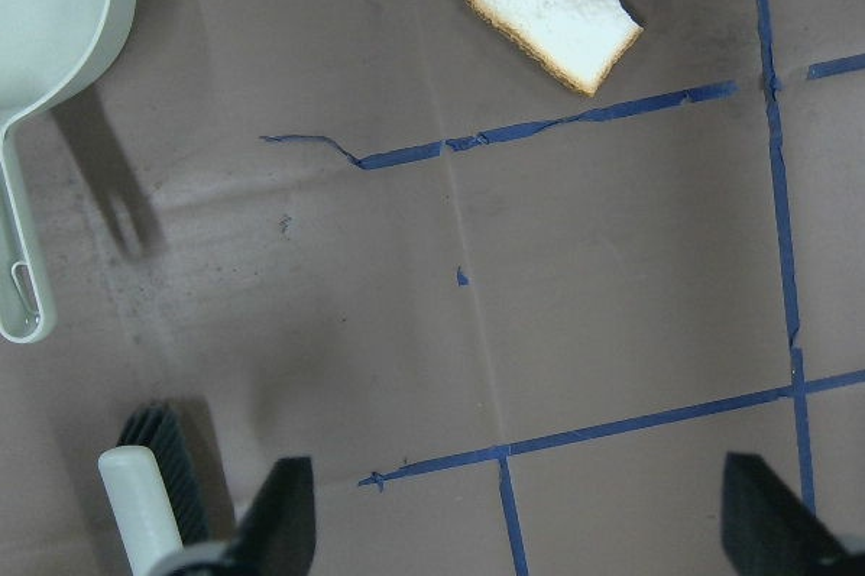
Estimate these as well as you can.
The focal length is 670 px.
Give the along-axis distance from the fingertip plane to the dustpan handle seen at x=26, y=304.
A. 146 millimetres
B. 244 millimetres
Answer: B. 244 millimetres
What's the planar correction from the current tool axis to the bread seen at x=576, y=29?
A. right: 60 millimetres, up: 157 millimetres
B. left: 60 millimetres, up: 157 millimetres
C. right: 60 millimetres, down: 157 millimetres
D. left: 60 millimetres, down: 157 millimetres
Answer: A. right: 60 millimetres, up: 157 millimetres
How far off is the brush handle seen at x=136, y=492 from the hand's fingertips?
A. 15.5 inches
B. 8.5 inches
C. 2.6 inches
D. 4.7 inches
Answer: A. 15.5 inches
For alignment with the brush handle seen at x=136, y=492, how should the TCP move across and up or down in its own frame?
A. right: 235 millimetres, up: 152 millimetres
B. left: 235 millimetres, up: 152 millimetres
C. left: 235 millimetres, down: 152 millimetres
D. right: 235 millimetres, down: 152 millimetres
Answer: C. left: 235 millimetres, down: 152 millimetres
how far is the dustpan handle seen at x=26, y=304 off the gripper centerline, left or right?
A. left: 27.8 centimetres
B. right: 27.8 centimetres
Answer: A. left: 27.8 centimetres
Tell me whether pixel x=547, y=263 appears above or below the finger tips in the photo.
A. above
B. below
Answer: A. above
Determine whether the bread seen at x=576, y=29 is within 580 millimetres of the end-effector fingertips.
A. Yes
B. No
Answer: A. Yes
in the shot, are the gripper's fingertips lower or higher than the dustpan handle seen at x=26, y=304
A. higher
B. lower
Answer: B. lower
